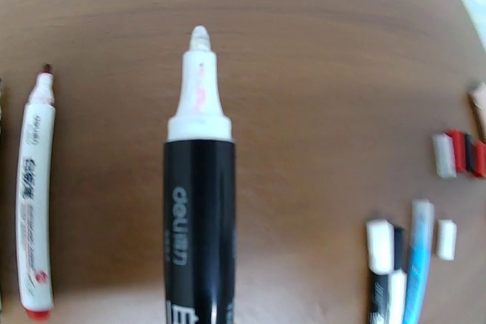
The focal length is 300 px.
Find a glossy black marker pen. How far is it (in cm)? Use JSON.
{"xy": [199, 206], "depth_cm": 5.2}
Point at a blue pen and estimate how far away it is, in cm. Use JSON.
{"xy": [422, 209], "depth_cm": 18.0}
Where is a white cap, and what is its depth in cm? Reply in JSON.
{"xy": [379, 229], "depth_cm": 16.5}
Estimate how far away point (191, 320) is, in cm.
5.2
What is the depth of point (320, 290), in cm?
16.4
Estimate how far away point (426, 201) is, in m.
0.191
